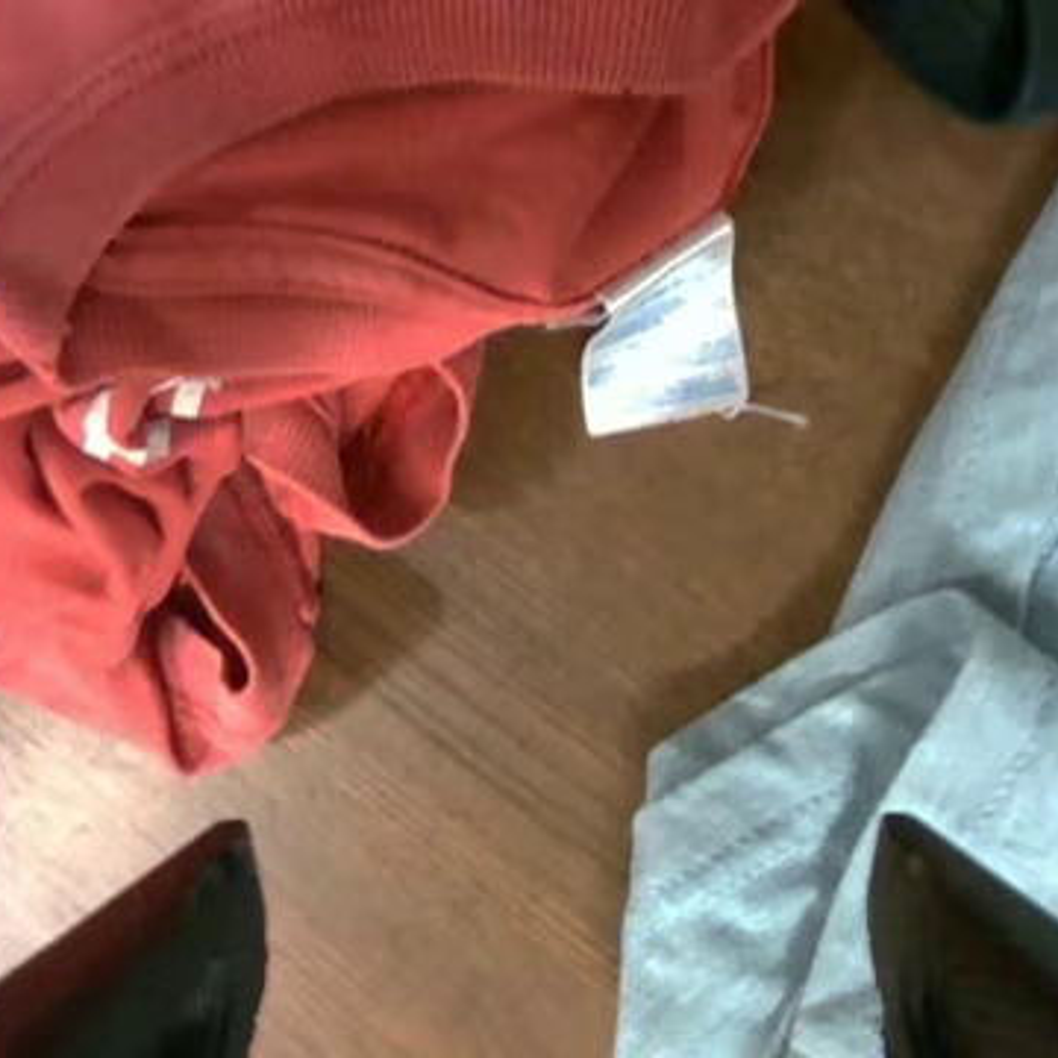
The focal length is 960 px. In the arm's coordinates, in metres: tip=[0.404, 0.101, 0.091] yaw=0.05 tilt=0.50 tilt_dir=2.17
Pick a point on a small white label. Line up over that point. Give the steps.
Small white label: pixel (665, 354)
Going straight down, the gripper lands at: (703, 687)
Offset right in the picture ~ -0.007 m
Offset up in the picture ~ 0.064 m
Picture right, in the arm's axes = (cos(yaw), sin(yaw)) = (cos(0.05), sin(0.05)) = (0.999, 0.050)
Picture up, in the arm's axes = (-sin(yaw), cos(yaw)) = (-0.050, 0.999)
Move = offset right * picture right + offset up * picture up = -0.007 * (0.999, 0.050) + 0.064 * (-0.050, 0.999) = (-0.010, 0.064) m
New position = tip + move = (0.404, 0.101) + (-0.010, 0.064) = (0.394, 0.165) m
Length of the move = sqrt((-0.010)**2 + 0.064**2) = 0.065 m
Already lined up (within 0.02 m)? 0.065 >= 0.02, so no
